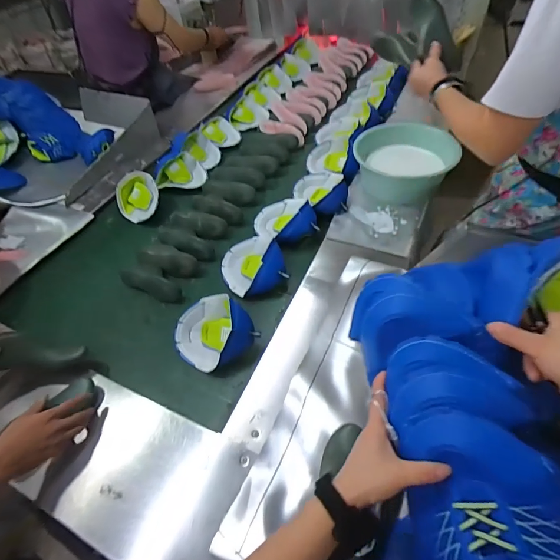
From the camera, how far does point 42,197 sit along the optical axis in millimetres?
1259

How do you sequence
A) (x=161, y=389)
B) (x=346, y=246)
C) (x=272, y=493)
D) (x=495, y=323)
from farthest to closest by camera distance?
(x=346, y=246)
(x=161, y=389)
(x=272, y=493)
(x=495, y=323)

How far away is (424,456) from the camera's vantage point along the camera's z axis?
0.363 metres

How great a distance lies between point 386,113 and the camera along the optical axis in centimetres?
146.9

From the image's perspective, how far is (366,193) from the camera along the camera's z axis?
112.5 centimetres

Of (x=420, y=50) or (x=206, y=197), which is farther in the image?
(x=206, y=197)

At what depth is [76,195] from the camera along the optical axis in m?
1.162

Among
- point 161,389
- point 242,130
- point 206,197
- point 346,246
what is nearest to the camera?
point 161,389

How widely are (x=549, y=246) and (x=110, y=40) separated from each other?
154.6cm

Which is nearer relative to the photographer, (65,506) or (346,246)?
(65,506)

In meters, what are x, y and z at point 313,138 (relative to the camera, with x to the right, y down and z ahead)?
(0.137, -0.572, 1.389)

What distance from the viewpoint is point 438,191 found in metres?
1.094

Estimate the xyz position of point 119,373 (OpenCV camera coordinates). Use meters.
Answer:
(-0.373, 0.217, 0.800)

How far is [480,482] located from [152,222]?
1.086 metres

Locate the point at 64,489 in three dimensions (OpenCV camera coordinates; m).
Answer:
(-0.411, 0.400, 0.657)

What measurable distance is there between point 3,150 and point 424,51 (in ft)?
4.925

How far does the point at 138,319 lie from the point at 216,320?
0.204 m

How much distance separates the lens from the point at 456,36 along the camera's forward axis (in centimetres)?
163.9

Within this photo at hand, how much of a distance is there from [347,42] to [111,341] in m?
1.912

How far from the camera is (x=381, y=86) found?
145.3 centimetres

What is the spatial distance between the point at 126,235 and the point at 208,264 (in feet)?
0.979

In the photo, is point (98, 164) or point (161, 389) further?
point (98, 164)

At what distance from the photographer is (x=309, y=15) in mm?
1866
